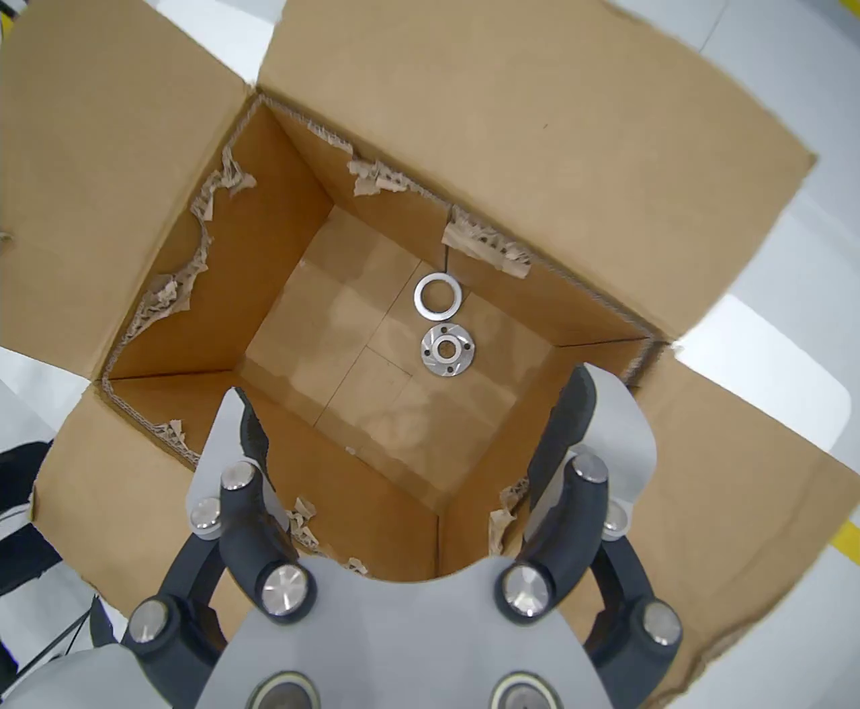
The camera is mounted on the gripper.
(1) Identify the direction, left or right, in which the brown cardboard box seen at column 613, row 158 must move to be horizontally centred in the picture.
Solution: left
(2) To get the holed silver metal disc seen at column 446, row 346 over to the brown cardboard box seen at column 613, row 158, would it have to go right or left in the image?
Solution: right
(3) If the robot picked up the holed silver metal disc, which way would it have to carry it in the image to reach the brown cardboard box seen at column 613, row 158, down or up?
Solution: up
(4) Would the holed silver metal disc turn out narrow enough for fingers spreading to 4.3 cm? True or false?
Solution: false
